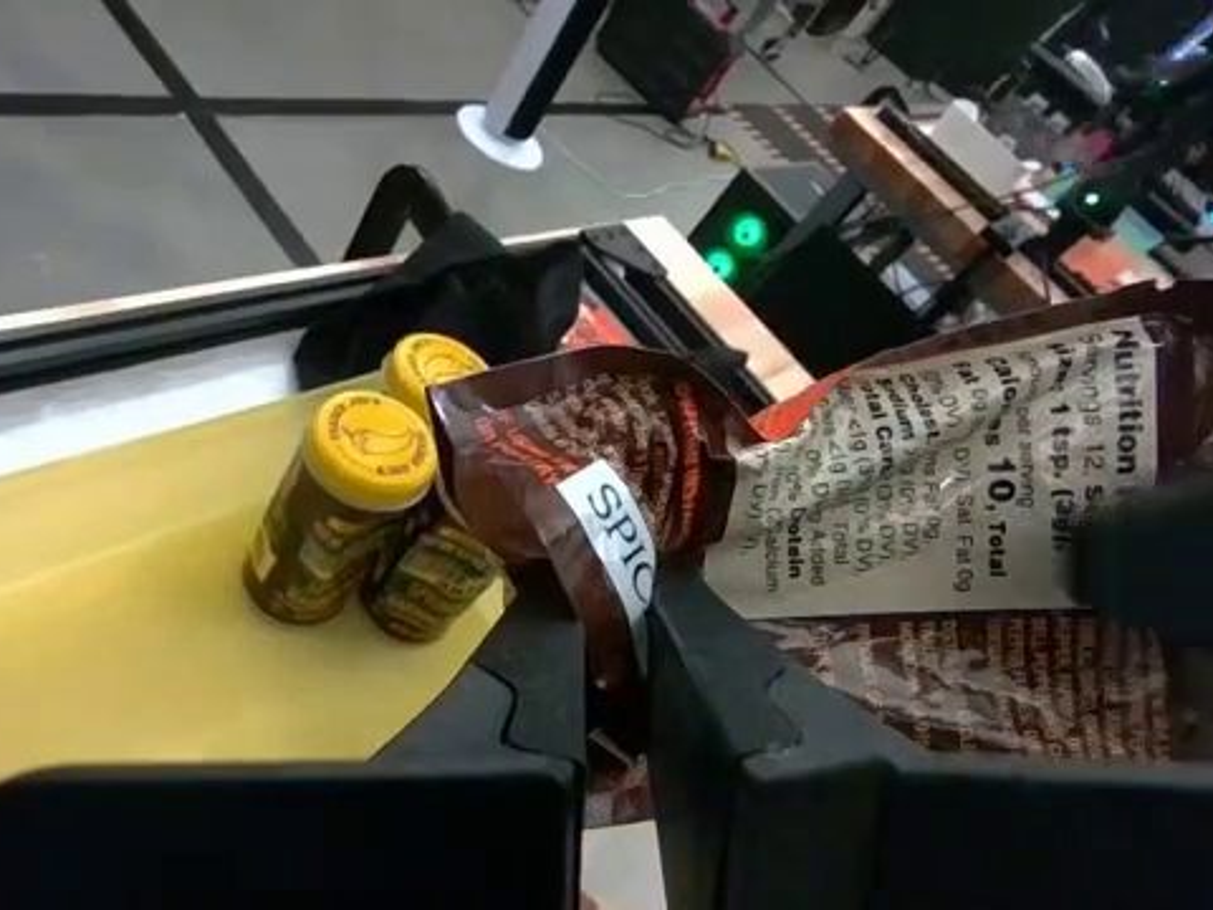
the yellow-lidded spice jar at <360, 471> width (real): 4.6 centimetres.
